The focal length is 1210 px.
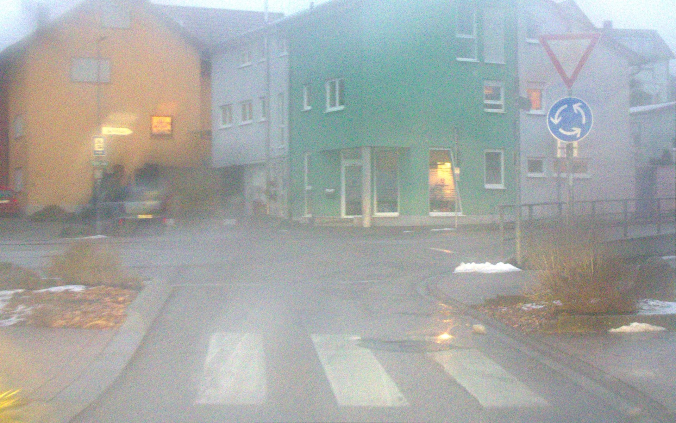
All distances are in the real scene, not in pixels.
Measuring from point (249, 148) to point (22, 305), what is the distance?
1608 inches

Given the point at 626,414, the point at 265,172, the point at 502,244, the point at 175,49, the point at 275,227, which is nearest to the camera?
the point at 626,414

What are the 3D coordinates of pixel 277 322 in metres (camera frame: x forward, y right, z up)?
(13.68, -0.66, -1.29)

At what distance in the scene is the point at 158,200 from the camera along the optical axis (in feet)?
129

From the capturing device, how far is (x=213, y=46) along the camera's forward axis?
60.5 m

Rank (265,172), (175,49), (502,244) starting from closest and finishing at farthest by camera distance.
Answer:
(502,244) < (265,172) < (175,49)

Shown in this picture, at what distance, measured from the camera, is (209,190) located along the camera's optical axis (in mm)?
46477

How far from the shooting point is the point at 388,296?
1717 cm

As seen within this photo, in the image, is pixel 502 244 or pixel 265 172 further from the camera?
pixel 265 172

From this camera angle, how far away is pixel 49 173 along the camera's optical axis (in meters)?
57.4

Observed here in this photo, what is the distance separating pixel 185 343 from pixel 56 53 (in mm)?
48364

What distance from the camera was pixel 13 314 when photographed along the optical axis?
1287 cm

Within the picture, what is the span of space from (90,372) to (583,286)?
6110 millimetres

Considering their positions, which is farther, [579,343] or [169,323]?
[169,323]

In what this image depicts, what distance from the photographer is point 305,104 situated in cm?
4768

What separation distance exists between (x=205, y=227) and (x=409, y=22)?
10689 millimetres

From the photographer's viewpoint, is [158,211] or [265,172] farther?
[265,172]

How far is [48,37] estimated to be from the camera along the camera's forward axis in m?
57.4

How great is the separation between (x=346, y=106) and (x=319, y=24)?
3950mm

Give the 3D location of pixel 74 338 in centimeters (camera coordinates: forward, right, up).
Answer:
(1178, -255, -127)

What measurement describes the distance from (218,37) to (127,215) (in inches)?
1078

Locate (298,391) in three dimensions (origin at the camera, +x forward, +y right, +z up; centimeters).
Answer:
(916, -28, -139)

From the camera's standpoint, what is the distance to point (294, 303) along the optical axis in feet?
51.8
